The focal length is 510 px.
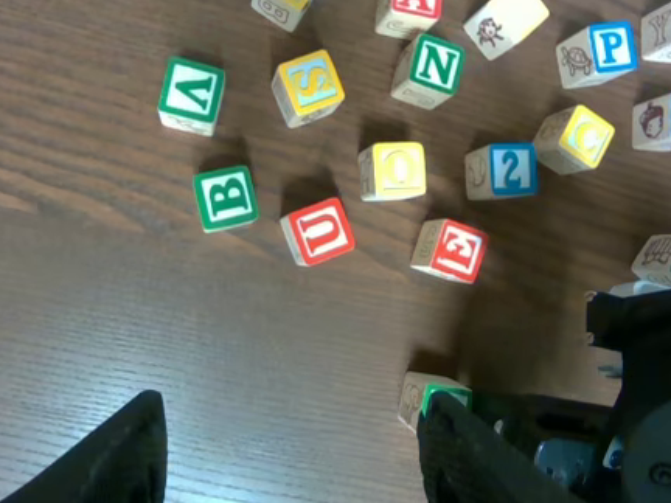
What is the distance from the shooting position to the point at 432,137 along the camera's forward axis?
12.73 inches

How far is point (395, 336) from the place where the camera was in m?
0.317

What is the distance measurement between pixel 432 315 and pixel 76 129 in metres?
0.238

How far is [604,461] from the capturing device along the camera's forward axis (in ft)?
0.700

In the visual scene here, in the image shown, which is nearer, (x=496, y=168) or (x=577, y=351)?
(x=496, y=168)

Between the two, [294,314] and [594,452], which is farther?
[294,314]

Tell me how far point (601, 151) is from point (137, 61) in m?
0.282

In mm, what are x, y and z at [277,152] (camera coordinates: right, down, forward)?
(-35, -59, 299)

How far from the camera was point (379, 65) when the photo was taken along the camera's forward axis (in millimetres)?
315

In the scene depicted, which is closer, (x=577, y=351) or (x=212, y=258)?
(x=212, y=258)

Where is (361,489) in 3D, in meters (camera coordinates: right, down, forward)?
(0.015, 0.145, 0.311)

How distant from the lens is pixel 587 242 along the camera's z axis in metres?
0.351

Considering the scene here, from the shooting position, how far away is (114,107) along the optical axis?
0.902 feet

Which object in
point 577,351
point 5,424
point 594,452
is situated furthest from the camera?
point 577,351

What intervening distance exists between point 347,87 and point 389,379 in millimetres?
181

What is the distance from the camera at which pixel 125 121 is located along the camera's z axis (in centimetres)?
27.6

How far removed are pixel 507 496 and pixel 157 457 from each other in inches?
2.34

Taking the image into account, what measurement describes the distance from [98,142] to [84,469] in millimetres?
248

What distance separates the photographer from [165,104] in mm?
254

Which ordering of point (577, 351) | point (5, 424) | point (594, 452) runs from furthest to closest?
point (577, 351) > point (5, 424) > point (594, 452)

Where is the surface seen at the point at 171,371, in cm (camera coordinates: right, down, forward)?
(-9.4, 6.9, 28.3)

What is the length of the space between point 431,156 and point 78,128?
0.211 meters

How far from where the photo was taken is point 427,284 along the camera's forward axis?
1.058ft
